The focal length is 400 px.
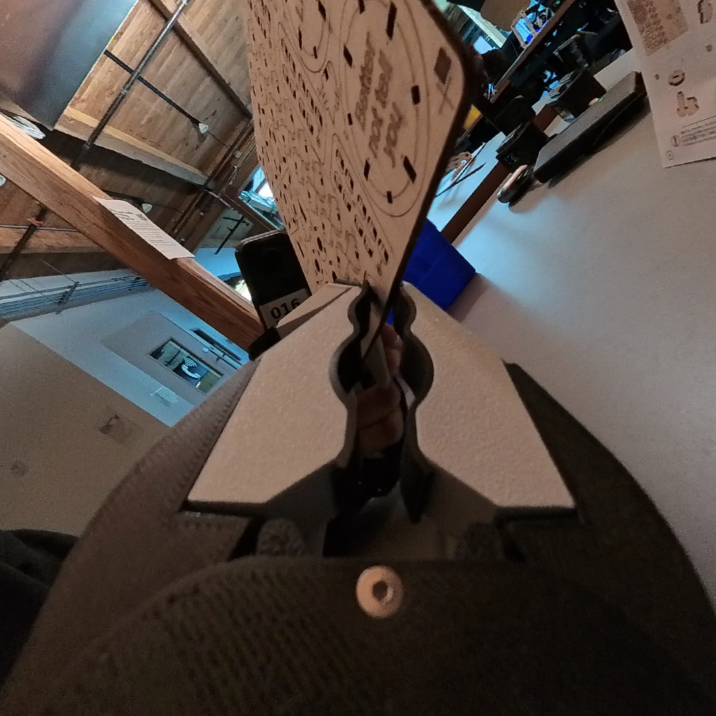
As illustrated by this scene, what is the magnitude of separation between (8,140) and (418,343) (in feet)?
8.088

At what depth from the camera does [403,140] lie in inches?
3.38

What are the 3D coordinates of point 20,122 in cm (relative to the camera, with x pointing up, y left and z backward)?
(137.5, 193.9, -228.8)

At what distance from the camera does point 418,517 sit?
266 millimetres

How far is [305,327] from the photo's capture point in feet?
0.352

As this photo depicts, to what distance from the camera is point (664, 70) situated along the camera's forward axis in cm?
22.8

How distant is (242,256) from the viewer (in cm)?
28.8

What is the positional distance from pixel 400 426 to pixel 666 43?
0.296m

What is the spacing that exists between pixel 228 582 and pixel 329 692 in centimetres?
1.8

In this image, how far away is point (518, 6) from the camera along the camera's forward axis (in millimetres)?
2044

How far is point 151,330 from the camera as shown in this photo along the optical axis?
514.3 cm

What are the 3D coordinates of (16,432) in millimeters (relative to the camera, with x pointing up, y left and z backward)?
(-644, 3126, -3960)

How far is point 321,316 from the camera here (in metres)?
0.111

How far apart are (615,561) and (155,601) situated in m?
0.062

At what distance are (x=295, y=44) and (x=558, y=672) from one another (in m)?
0.174

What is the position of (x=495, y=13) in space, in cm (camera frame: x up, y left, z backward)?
(210.1, -84.0, -215.1)

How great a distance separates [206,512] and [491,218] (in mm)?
641

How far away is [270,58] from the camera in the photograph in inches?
6.49
